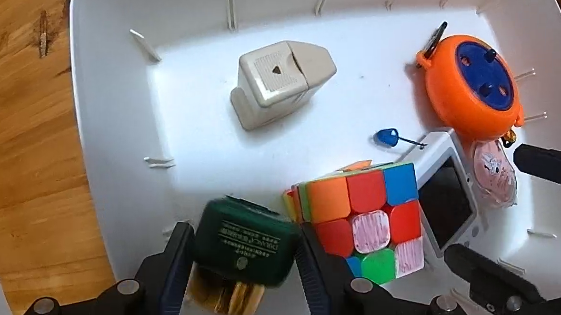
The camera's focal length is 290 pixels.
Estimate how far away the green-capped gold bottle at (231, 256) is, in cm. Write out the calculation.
Real size ~ 3.3 cm
Opposite edges: (194, 244), (287, 274)
Size in pixels = sqrt((287 - 194)**2 + (274 - 244)**2) = 98 px
Distance = focal length * real size / size in pixels = 290 * 3.3 / 98 = 9.8 cm
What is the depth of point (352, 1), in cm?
16.4
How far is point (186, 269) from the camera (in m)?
0.10
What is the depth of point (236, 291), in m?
0.10
